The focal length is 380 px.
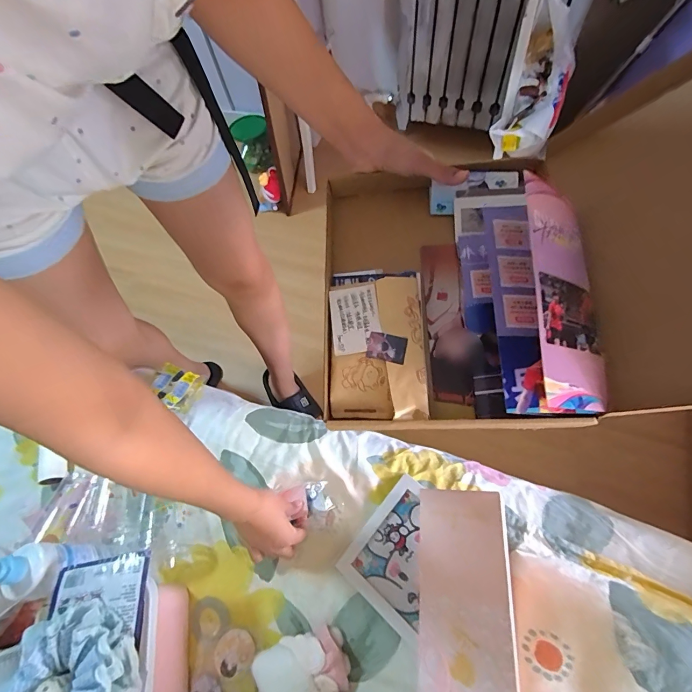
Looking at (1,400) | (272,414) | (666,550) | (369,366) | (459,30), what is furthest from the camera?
(459,30)

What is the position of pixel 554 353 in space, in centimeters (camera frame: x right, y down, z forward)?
(17.0, 0.6, 30.8)

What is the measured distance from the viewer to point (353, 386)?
0.385 meters

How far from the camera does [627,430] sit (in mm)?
912

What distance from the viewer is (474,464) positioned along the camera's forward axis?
64.3 centimetres

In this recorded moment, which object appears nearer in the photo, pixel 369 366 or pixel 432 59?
pixel 369 366

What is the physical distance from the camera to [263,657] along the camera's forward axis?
1.706 ft

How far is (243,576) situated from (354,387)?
0.414 metres

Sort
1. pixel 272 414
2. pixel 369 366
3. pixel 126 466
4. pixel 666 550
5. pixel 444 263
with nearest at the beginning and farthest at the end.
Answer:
pixel 126 466 < pixel 369 366 < pixel 444 263 < pixel 666 550 < pixel 272 414

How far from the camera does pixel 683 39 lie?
100.7 cm

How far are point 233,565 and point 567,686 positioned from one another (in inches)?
18.41

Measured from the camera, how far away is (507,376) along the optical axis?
0.338 metres

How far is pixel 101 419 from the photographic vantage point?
292 millimetres

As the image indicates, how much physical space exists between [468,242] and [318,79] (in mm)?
245

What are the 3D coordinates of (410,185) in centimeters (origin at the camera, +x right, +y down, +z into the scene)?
(8.2, -20.4, 48.3)

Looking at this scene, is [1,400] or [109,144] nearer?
[1,400]

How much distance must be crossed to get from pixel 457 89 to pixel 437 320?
1398mm

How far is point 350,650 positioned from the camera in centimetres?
53.6

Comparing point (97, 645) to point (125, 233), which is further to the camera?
point (125, 233)

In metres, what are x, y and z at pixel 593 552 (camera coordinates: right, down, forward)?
(0.344, 0.288, 0.527)

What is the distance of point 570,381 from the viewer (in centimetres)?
30.8

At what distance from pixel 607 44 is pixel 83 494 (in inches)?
70.58

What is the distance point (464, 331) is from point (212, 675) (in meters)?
0.589
